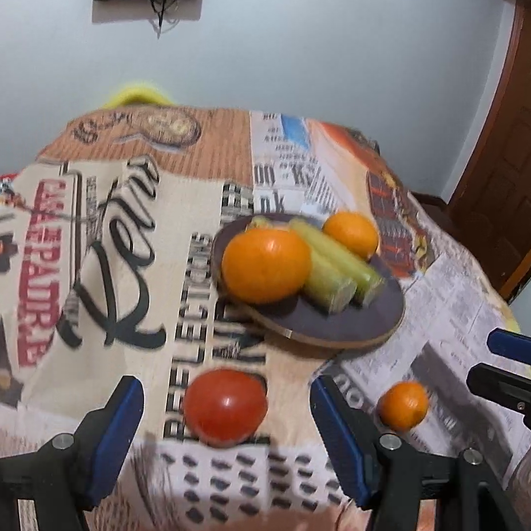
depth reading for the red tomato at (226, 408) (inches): 6
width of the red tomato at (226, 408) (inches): 2
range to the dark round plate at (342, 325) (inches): 10
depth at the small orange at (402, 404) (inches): 7
